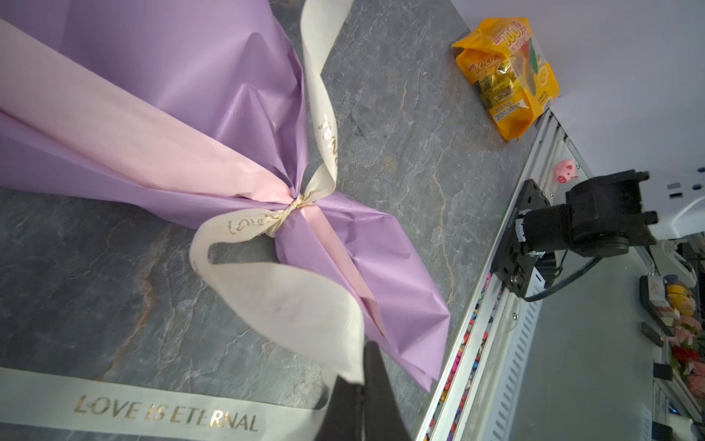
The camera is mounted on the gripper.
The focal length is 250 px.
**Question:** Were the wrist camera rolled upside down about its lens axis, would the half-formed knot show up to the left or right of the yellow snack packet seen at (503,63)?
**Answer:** right

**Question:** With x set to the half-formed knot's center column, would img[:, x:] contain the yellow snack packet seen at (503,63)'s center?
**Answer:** yes

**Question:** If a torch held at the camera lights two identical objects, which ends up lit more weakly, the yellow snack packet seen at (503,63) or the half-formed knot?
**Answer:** the yellow snack packet

